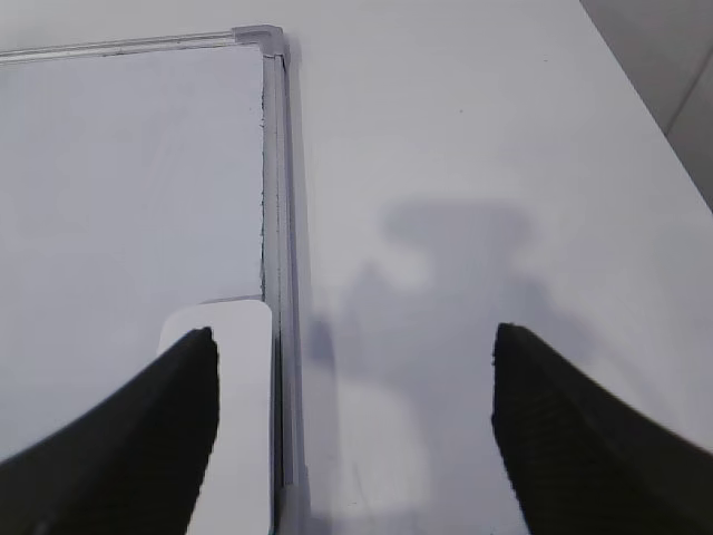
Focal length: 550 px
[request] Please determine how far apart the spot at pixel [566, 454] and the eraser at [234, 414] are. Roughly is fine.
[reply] Approximately 21 centimeters.
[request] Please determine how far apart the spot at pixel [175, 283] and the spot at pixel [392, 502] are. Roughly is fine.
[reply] Approximately 19 centimeters.
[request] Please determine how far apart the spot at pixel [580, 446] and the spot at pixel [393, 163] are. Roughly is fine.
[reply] Approximately 35 centimeters.
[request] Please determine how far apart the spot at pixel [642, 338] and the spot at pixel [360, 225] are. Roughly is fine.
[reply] Approximately 19 centimeters.
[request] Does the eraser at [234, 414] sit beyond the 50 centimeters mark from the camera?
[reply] Nope.
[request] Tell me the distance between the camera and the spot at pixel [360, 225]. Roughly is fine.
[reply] Approximately 39 centimeters.
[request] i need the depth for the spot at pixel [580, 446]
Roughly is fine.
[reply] Approximately 8 centimeters.
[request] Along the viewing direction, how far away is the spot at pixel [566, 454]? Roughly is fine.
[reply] Approximately 9 centimeters.
